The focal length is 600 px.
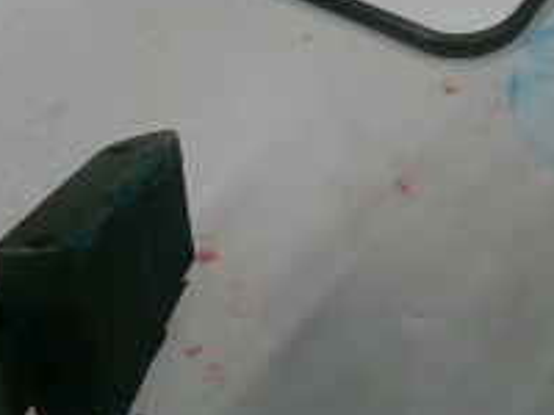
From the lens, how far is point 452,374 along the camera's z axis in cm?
10.9

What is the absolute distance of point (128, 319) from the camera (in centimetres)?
8.8

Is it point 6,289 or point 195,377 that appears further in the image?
point 195,377

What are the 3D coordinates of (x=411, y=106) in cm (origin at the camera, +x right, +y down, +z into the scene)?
(3.2, -2.4, 14.1)

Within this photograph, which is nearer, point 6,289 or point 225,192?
point 6,289

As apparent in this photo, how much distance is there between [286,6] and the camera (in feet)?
0.55

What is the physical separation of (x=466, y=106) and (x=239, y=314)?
0.230ft

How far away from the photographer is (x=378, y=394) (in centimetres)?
11.1

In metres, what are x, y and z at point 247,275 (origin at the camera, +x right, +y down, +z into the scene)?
(-0.006, 0.014, 0.130)

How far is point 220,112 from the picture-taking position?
0.504 ft

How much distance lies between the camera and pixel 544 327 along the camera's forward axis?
0.356 feet

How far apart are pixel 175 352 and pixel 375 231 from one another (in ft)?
0.16

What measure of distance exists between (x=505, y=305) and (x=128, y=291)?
0.07 metres

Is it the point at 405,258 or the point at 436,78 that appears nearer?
the point at 405,258

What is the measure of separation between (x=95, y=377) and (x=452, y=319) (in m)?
0.07

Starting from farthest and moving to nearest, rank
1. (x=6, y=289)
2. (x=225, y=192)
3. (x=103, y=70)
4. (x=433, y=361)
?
1. (x=103, y=70)
2. (x=225, y=192)
3. (x=433, y=361)
4. (x=6, y=289)

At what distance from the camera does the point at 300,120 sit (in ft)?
0.48

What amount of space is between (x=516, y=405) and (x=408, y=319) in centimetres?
2.6

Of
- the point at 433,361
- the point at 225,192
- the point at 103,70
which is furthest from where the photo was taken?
the point at 103,70

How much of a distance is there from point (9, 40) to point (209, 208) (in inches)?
3.56

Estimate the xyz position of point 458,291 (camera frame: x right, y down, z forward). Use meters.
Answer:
(0.036, 0.017, 0.116)

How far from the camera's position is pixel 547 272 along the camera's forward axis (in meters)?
0.11

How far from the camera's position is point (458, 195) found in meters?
0.13
